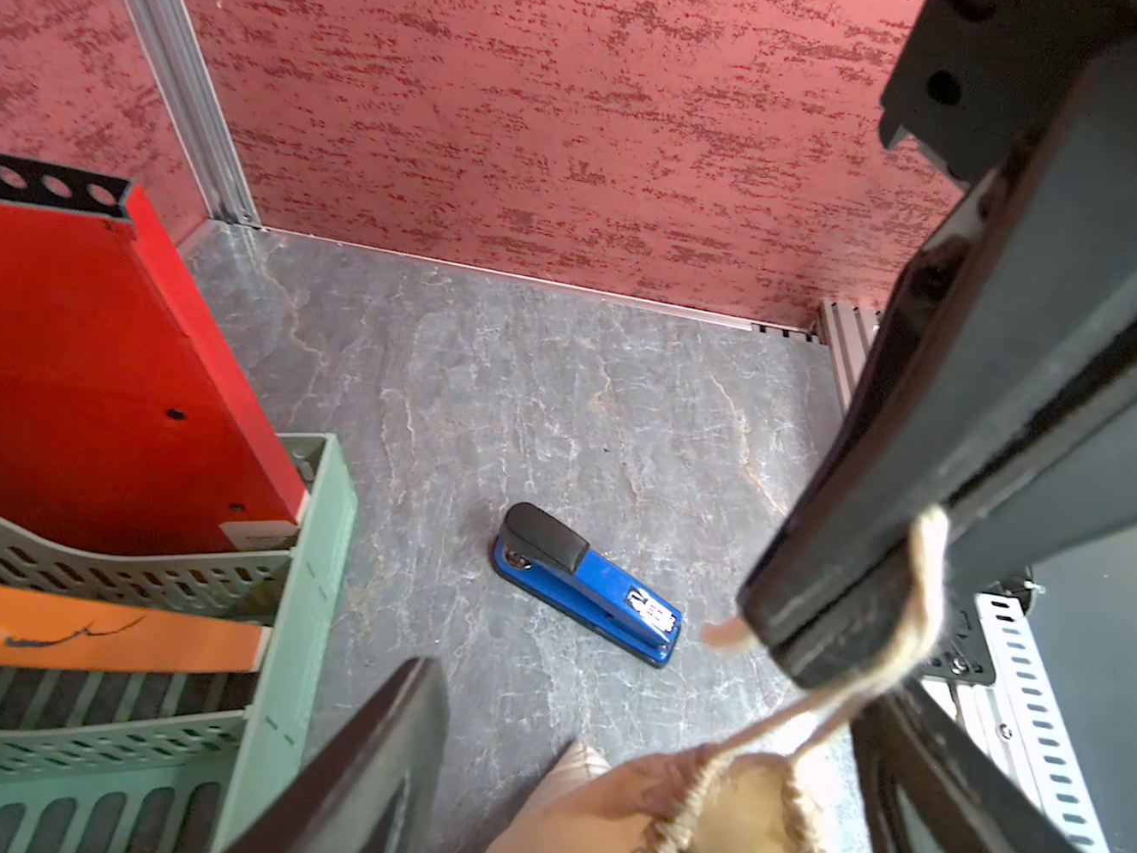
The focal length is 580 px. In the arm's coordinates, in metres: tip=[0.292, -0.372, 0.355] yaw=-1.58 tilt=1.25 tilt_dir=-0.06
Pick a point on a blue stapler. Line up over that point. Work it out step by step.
Blue stapler: at (542, 556)
Where the gripper would land: below the picture
Offset right in the picture: about -0.030 m
Offset up in the picture: about 0.163 m
Picture right, in the arm's axes = (cos(yaw), sin(yaw)) = (cos(-1.58), sin(-1.58)) = (-0.009, -1.000)
Picture up, in the arm's axes = (-sin(yaw), cos(yaw)) = (1.000, -0.009)
Move = offset right * picture right + offset up * picture up = -0.030 * (-0.009, -1.000) + 0.163 * (1.000, -0.009) = (0.163, 0.029) m
Target = tip + move = (0.292, -0.372) + (0.163, 0.029) = (0.455, -0.343) m
Length of the move = sqrt(0.163^2 + 0.029^2) = 0.166 m
Lined up to begin with (within 0.02 m)? 0.166 >= 0.02, so no
